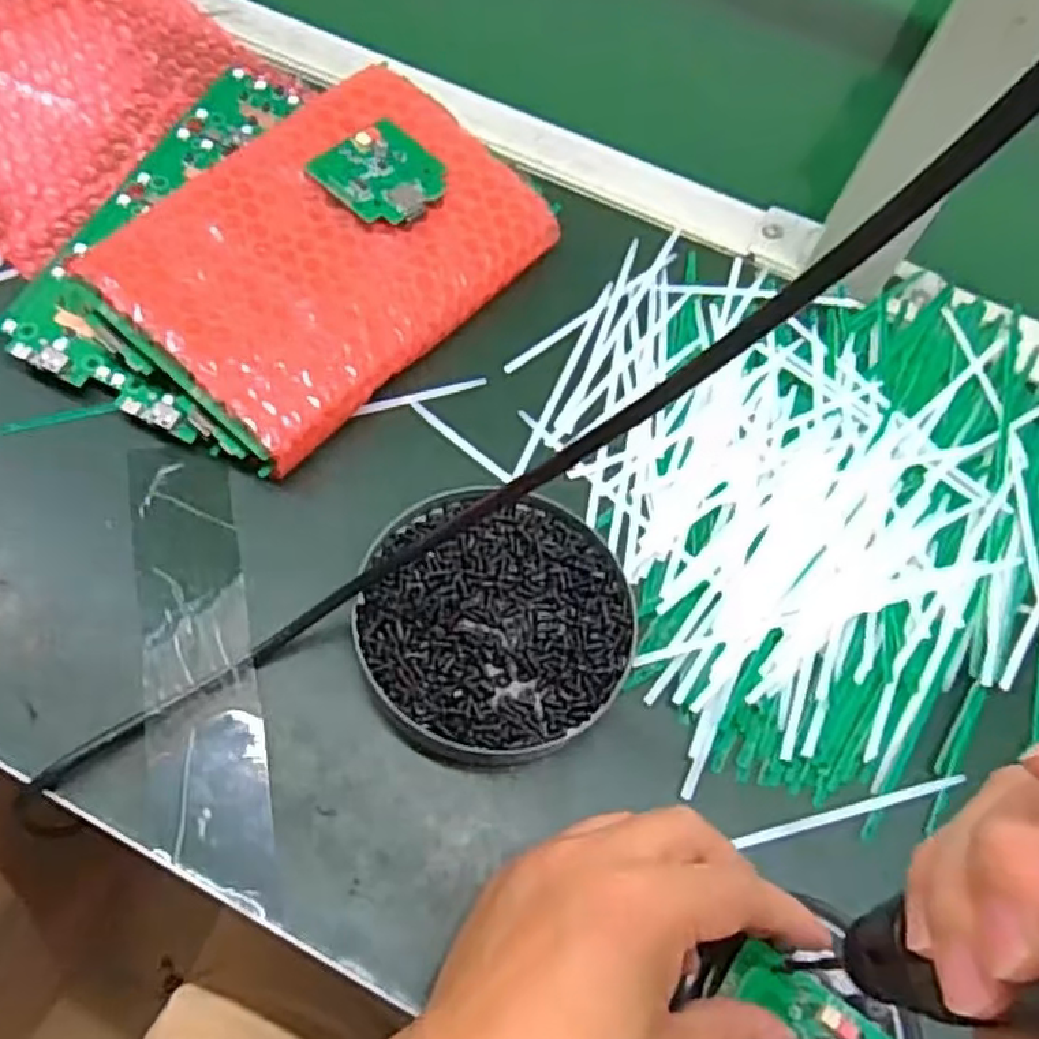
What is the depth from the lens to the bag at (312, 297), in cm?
44.9
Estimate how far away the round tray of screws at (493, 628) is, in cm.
37.9
